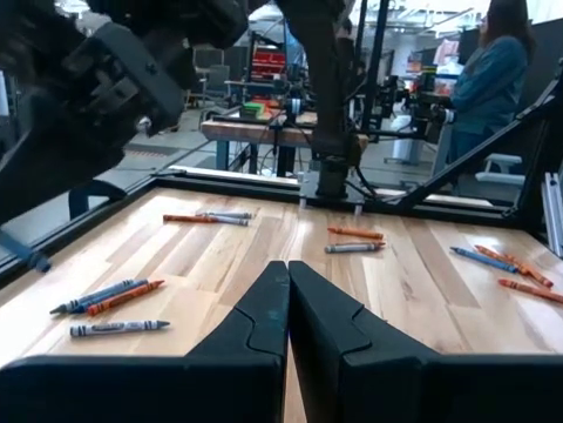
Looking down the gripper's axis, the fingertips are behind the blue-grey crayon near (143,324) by 21.8 centimetres.
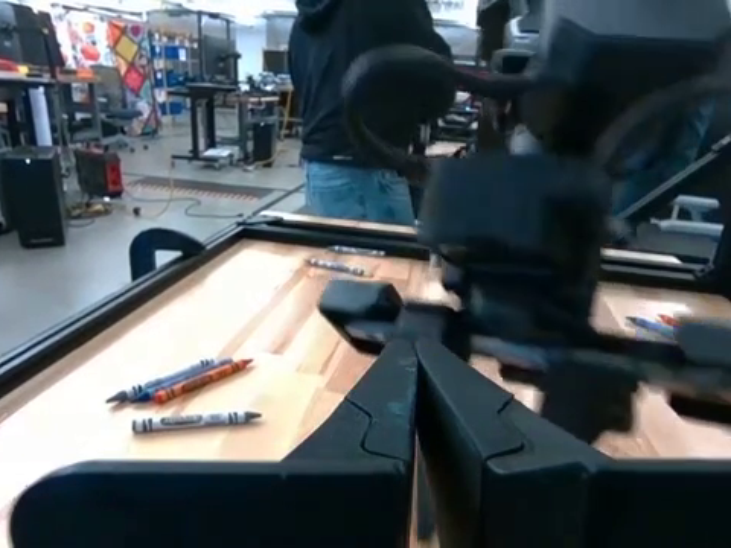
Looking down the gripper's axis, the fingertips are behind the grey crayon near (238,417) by 21.9 centimetres.
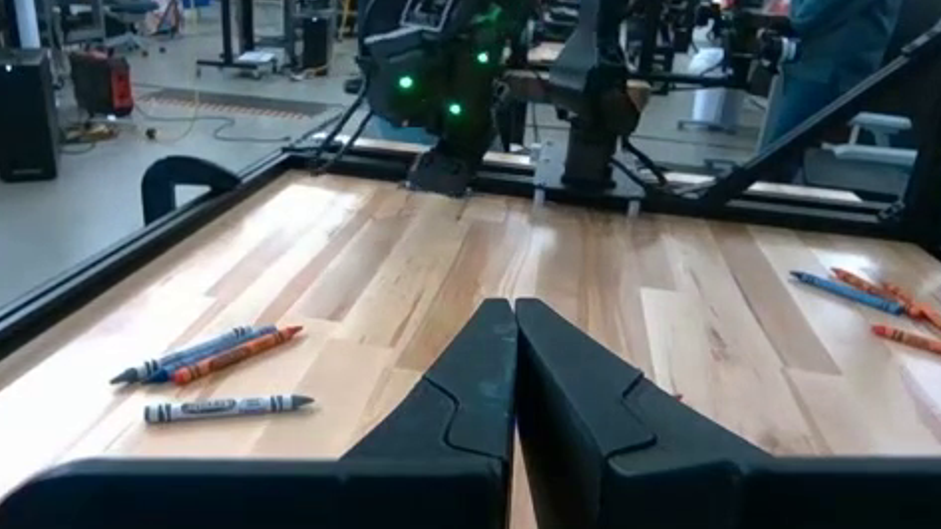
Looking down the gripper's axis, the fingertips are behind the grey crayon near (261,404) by 21.7 centimetres.
